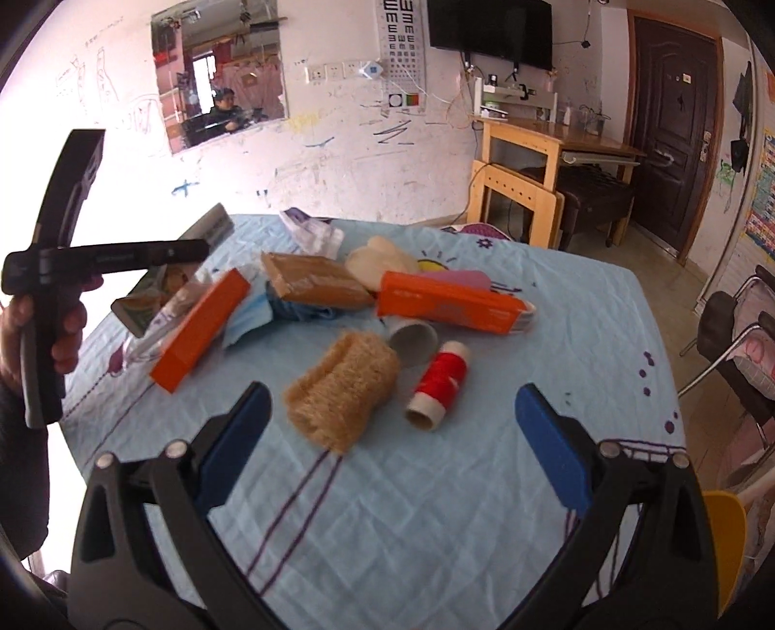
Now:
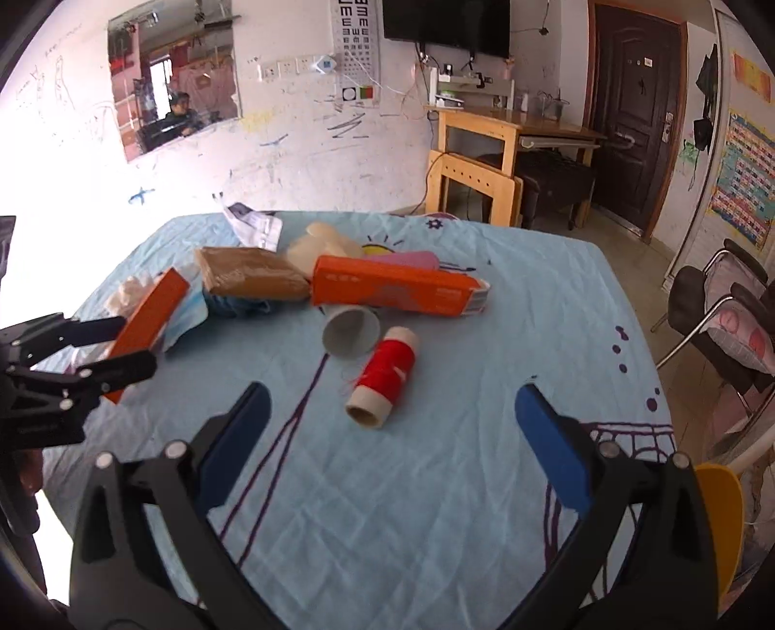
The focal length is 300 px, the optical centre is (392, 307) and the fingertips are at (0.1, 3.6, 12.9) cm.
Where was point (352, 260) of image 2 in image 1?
[415, 278]
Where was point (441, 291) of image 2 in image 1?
[493, 311]
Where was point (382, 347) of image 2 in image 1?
[440, 359]
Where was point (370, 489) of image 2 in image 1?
[420, 485]
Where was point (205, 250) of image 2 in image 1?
[272, 256]
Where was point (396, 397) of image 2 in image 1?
[449, 404]
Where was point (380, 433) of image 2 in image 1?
[434, 436]
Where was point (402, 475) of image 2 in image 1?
[449, 474]
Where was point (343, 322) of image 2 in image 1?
[405, 334]
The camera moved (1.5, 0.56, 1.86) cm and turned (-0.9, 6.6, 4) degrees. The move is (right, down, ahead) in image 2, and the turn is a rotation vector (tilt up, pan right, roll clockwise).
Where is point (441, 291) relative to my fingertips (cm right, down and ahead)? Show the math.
Match in image 1: (493, 311)
Lens distortion: too large to triangulate
Estimated depth ~ 17.7 cm
Right of the camera = (x - centre x) * depth / focal length = (441 - 392) * 17.7 / 300 = 2.9 cm
Down from the camera = (y - centre y) * depth / focal length = (291 - 307) * 17.7 / 300 = -0.9 cm
From the fingertips = (right, down, depth) - fingertips = (2.9, -0.9, 17.7) - (0.1, 3.6, 12.9) = (2.8, -4.5, 4.8) cm
Between the fingers? no
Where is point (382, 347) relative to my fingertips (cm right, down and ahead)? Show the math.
Match in image 1: (440, 359)
Lens distortion: small
Corrected for the turn = (440, 359) rotated by (0.9, -6.6, -4) degrees = (408, 351)
Parallax in x = 408 - 382 = 26 px
Pixels from centre = 408 - 392 = 16 px
Depth = (focal length * move right - pixels from centre * move ahead) / parallax = (300 * 1.5 - 16 * 1.86) / 26 = (450 - 29.76) / 26 = 420.24 / 26 = 16.2 cm
Right of the camera = (x - centre x) * depth / focal length = (382 - 392) * 16.2 / 300 = -0.5 cm
Down from the camera = (y - centre y) * depth / focal length = (347 - 307) * 16.2 / 300 = 2.2 cm
From the fingertips = (right, down, depth) - fingertips = (-0.5, 2.2, 16.2) - (0.1, 3.6, 12.9) = (-0.6, -1.4, 3.3) cm
Between the fingers? no
